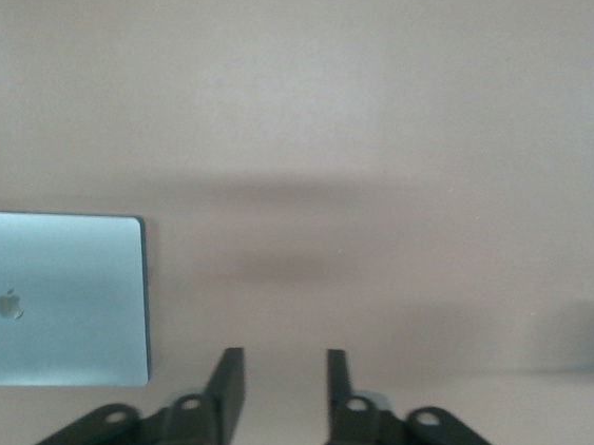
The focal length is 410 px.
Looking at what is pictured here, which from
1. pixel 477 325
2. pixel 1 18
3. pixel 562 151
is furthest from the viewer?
pixel 477 325

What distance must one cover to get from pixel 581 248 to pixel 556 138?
145 mm

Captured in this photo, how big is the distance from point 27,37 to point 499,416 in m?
0.727

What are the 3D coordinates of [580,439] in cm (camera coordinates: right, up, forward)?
(40.1, -30.7, 55.3)

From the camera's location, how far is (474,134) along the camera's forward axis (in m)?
0.462

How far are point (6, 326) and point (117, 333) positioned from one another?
0.127 meters

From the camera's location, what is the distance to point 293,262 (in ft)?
1.604

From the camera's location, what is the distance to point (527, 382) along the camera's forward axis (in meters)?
0.532

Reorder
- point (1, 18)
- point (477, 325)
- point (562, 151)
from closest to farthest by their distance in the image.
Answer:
point (1, 18) < point (562, 151) < point (477, 325)

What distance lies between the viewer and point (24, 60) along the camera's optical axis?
0.435 m

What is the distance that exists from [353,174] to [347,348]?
0.220 m

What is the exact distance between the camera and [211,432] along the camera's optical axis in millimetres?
111

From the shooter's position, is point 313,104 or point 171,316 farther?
point 171,316

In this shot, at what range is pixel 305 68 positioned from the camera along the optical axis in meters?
0.443

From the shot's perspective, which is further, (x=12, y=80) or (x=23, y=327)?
(x=23, y=327)

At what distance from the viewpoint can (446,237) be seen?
487 millimetres

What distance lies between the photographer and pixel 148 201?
1.539 ft

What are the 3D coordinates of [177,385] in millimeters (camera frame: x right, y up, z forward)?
(-150, -206, 518)

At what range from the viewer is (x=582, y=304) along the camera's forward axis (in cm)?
51.0

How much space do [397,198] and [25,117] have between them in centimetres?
41.8

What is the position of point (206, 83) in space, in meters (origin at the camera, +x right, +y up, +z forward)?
(-0.097, 0.150, 0.444)

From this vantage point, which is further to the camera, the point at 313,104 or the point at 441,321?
the point at 441,321

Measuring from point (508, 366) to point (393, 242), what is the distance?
9.41 inches
